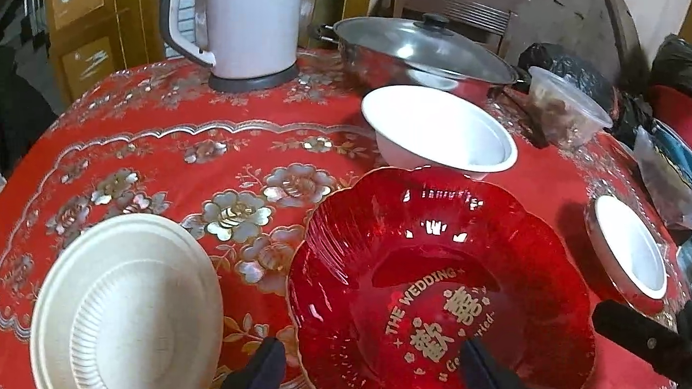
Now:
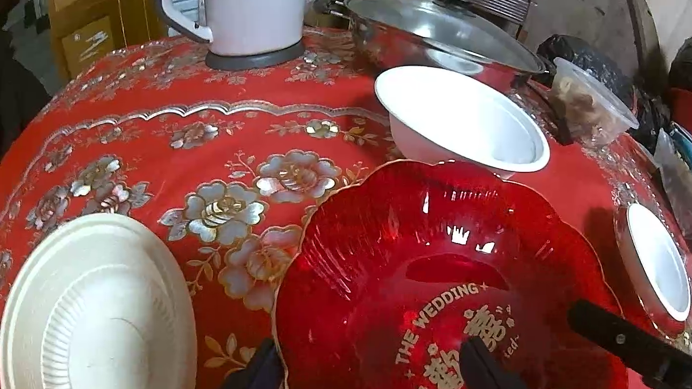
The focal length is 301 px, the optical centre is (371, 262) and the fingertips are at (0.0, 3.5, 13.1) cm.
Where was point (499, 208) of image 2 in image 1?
[471, 204]
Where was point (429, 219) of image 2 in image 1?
[410, 216]
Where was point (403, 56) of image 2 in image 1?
[387, 76]
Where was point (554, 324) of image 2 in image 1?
[527, 303]
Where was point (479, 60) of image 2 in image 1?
[455, 76]
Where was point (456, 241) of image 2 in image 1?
[434, 233]
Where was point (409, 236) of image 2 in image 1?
[394, 230]
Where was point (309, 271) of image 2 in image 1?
[312, 262]
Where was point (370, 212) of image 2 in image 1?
[360, 211]
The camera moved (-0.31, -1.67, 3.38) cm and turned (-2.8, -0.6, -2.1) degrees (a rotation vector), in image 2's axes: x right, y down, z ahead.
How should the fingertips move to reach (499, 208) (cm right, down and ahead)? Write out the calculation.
In image 1: (471, 204)
Lens distortion: too large to triangulate
Depth ~ 17.6 cm
Right of the camera ~ 8.1 cm
Down from the camera ~ -3.5 cm
Offset = (right, down, depth) - fingertips = (8.1, -3.5, 17.6) - (0.0, 3.5, 13.1) = (8.1, -7.0, 4.5) cm
Between the fingers? no
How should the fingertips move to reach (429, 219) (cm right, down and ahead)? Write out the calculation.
In image 1: (410, 216)
Lens distortion: small
Without the rotation = (410, 216) rotated by (2.8, 0.6, 2.1) degrees = (416, 202)
Disparity in y = 202 - 219 = -17 px
Pixels from centre = 202 - 262 = -60 px
Depth = (focal length * move down - pixels from centre * move ahead) / disparity = (301 * (-1.67) - (-60) * 3.38) / (-17) = (-502.67 - (-202.8)) / (-17) = -299.87 / (-17) = 17.6 cm
Right of the camera = (x - centre x) * depth / focal length = (429 - 371) * 17.6 / 301 = 3.4 cm
Down from the camera = (y - centre y) * depth / focal length = (219 - 262) * 17.6 / 301 = -2.5 cm
Offset = (right, down, depth) - fingertips = (3.4, -2.5, 17.6) - (0.0, 3.5, 13.1) = (3.4, -6.0, 4.5) cm
Between the fingers? no
